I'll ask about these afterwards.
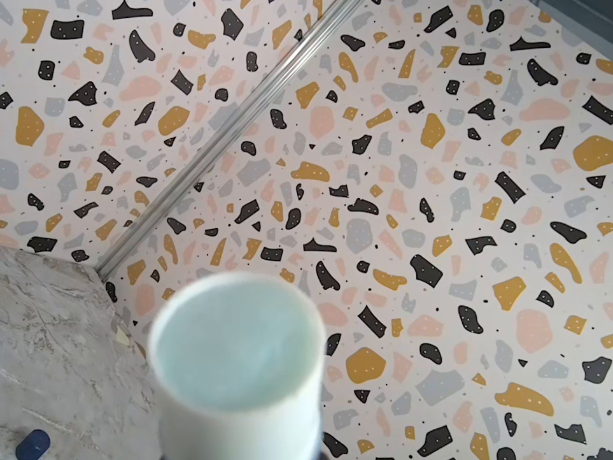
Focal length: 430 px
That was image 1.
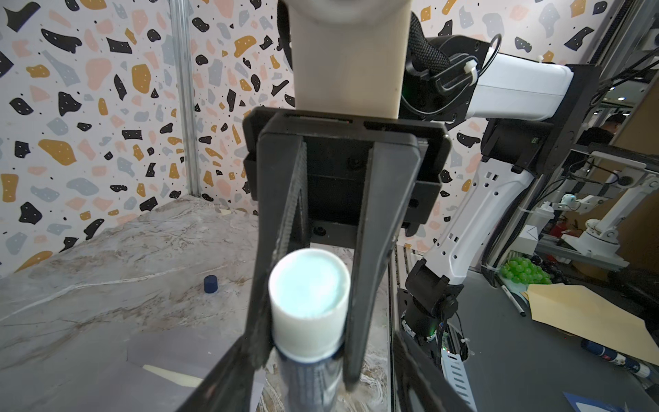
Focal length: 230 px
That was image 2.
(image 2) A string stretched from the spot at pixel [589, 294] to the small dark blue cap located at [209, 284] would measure 91.8 centimetres.
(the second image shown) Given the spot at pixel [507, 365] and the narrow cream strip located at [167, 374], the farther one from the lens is the spot at pixel [507, 365].
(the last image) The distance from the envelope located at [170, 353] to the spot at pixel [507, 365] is 60.9 centimetres.
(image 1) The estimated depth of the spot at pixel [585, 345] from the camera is 70.7 centimetres.
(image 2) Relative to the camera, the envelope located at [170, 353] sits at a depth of 36.2 centimetres.
